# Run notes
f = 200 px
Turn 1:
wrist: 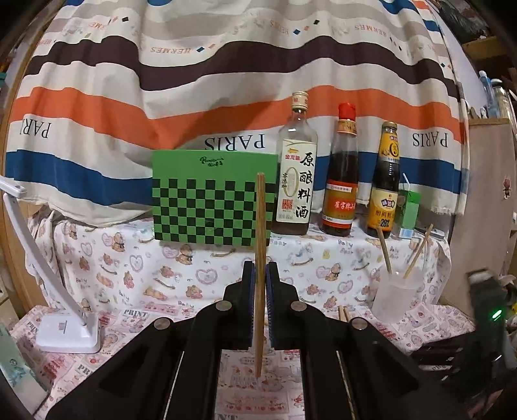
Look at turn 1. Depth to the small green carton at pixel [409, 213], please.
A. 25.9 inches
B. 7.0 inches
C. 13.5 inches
C.
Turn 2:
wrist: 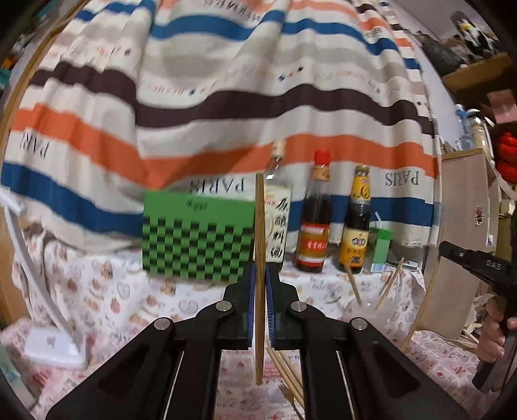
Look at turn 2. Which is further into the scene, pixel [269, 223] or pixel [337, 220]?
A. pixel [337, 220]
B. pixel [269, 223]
A.
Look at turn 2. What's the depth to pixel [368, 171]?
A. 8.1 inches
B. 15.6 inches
B.
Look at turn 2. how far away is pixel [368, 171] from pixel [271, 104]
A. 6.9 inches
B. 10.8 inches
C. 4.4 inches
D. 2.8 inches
B.
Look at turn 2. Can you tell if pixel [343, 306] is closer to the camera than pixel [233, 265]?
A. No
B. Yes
A.
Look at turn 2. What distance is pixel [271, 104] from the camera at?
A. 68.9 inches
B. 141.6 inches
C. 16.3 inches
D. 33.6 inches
C.
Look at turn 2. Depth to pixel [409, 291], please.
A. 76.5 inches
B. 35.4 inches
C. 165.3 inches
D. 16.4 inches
D.
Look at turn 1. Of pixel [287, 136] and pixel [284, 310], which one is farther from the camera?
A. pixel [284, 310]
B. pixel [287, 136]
B.
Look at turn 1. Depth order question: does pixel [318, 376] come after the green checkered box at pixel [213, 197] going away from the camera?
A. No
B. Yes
A.
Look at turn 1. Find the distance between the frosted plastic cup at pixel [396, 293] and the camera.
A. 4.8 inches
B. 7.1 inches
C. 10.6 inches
C.
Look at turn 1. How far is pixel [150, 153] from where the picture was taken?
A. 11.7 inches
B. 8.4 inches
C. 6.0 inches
A.
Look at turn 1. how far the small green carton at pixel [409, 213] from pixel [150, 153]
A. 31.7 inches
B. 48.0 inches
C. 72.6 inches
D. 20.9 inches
D.
